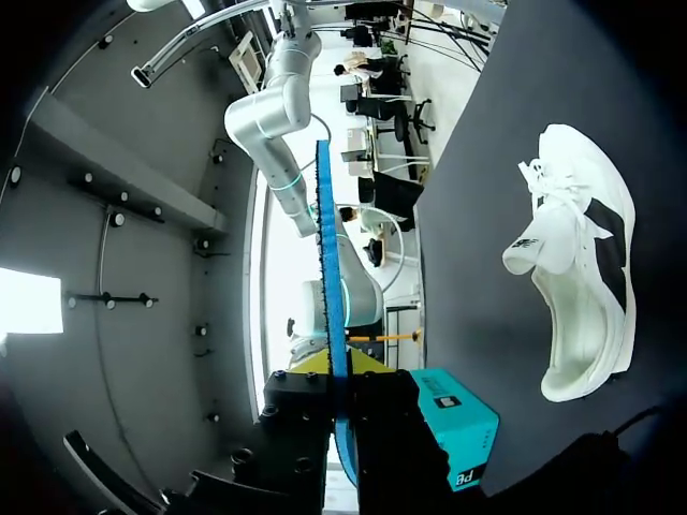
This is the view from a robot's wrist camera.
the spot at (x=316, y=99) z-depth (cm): 381.3
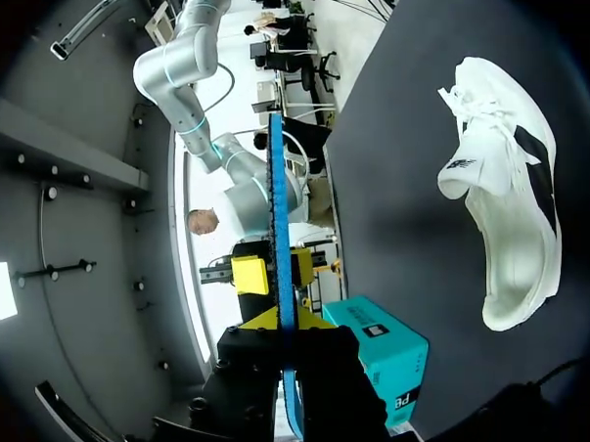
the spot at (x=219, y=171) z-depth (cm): 317.7
